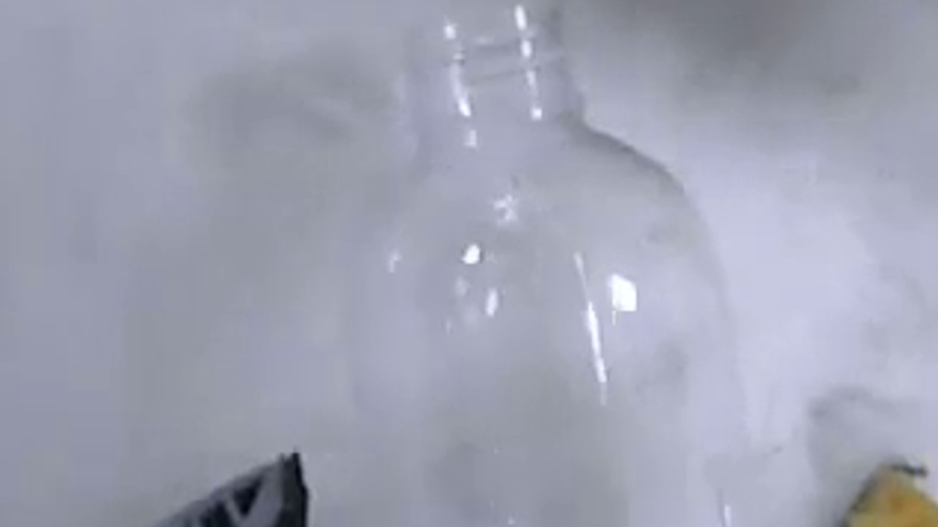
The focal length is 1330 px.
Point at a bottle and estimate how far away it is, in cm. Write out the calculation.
Pixel: (540, 327)
Edge pixels: (398, 501), (738, 450)
Size in the image = sqrt((738 - 398)^2 + (501 - 450)^2) = 344 px
Physical size: about 4.8 cm
Distance from the camera = focal length * physical size / size in the image = 1330 * 4.8 / 344 = 18.6 cm
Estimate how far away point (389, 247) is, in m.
0.170
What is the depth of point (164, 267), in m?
0.163
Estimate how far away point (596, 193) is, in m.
0.175
